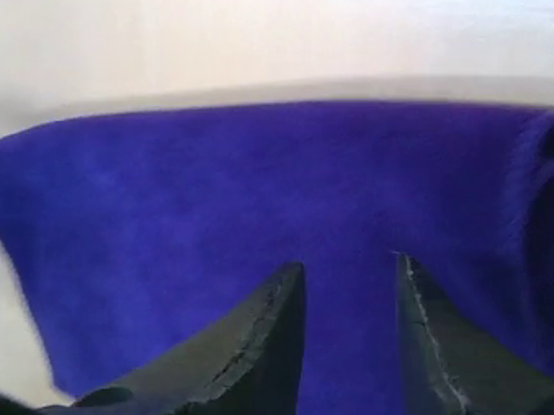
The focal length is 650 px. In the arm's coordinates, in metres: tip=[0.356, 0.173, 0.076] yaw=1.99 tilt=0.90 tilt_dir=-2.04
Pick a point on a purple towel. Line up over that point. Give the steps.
Purple towel: pixel (138, 223)
Spot straight below the gripper: (413, 247)
Offset right in the image: about -0.125 m
Offset up in the image: about -0.012 m (measured in the arm's xy plane; from this camera angle, the point appears above the landing spot)
Image right, in the arm's axes = (cos(yaw), sin(yaw)) = (cos(1.99), sin(1.99)) = (-0.407, 0.913)
Image up, in the arm's axes = (-sin(yaw), cos(yaw)) = (-0.913, -0.407)
Move = offset right * image right + offset up * image up = -0.125 * (-0.407, 0.913) + (-0.012) * (-0.913, -0.407) = (0.062, -0.109) m
Target = tip + move = (0.356, 0.173) + (0.062, -0.109) = (0.418, 0.064) m
Length of the move = sqrt(0.062^2 + (-0.109)^2) = 0.125 m
Already lined up (within 0.02 m)? 0.125 >= 0.02, so no
